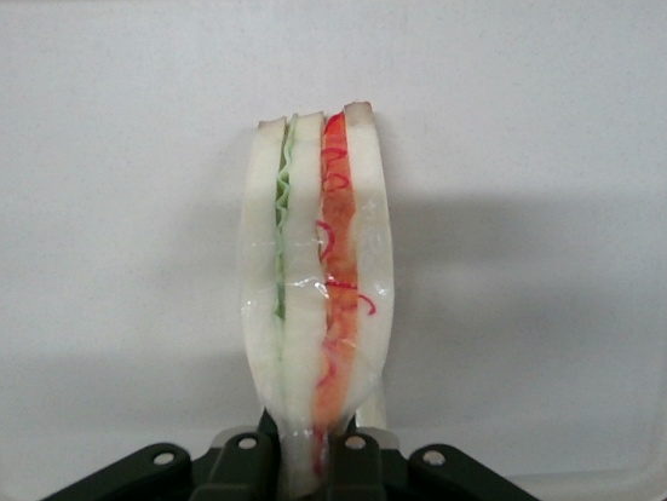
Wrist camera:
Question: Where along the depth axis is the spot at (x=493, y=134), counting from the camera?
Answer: 20.2 cm

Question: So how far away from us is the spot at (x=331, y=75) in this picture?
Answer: 19.7 cm

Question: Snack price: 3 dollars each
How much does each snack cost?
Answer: 3 dollars

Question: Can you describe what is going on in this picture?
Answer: A black gripper at the bottom of the view is holding what looks like a wrapped sandwich upright. It has pale bread layers with a green filling and an orange-red filling between them. The background is a plain, pale surface with soft shadows.

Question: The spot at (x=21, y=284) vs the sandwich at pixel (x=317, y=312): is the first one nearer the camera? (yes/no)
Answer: no

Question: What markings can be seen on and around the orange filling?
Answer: Thin, curly red lines

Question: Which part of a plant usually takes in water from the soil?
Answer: The roots

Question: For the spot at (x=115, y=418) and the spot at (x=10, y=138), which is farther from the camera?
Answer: the spot at (x=115, y=418)

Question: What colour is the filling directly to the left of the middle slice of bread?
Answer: Green

